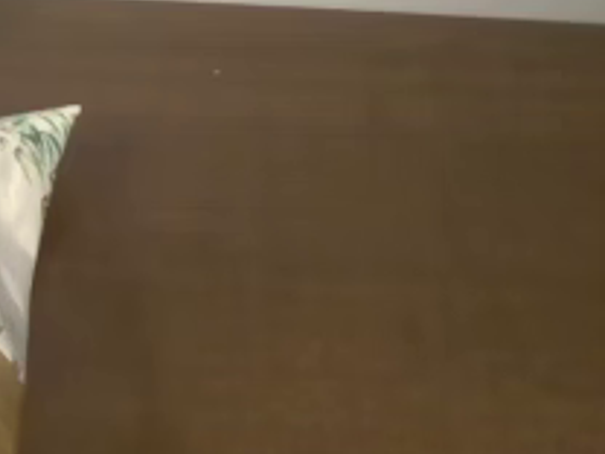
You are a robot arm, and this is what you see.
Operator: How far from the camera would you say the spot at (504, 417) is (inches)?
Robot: 13.6 in.
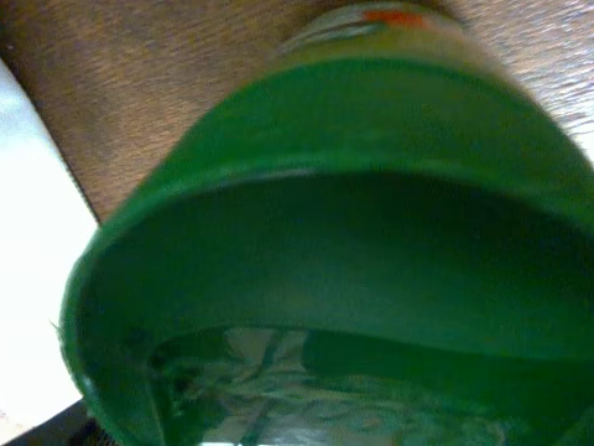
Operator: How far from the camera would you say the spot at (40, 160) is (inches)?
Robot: 5.0 in.
